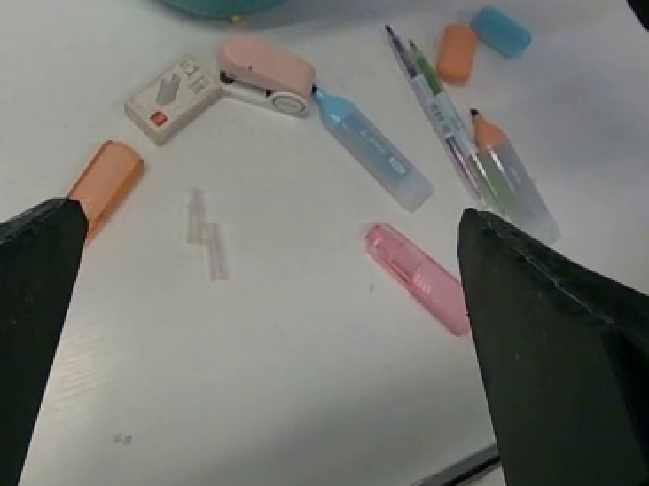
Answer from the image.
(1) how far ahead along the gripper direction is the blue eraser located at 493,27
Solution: Around 30.4 cm to go.
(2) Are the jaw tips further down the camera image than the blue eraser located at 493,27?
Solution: Yes.
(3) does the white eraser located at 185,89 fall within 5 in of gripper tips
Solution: No
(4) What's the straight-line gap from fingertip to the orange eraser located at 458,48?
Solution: 36.7 cm in a straight line.
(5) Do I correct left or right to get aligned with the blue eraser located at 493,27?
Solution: Hmm, right.
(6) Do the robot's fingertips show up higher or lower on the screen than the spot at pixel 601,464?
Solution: The robot's fingertips are higher in the frame.
